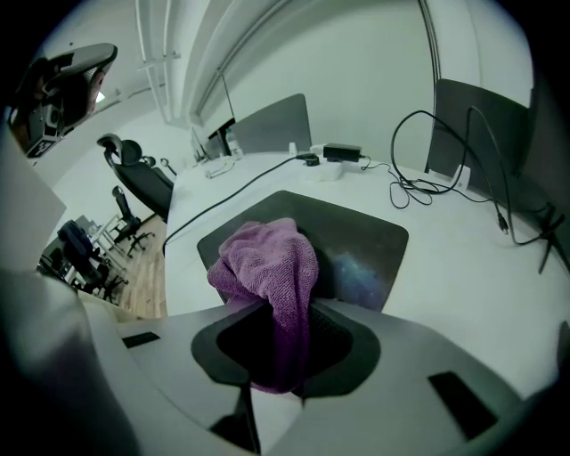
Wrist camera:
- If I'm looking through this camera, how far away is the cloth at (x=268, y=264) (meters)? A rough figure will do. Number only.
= 0.10
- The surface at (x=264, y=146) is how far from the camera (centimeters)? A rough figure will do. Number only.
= 72
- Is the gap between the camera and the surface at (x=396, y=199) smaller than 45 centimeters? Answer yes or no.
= yes
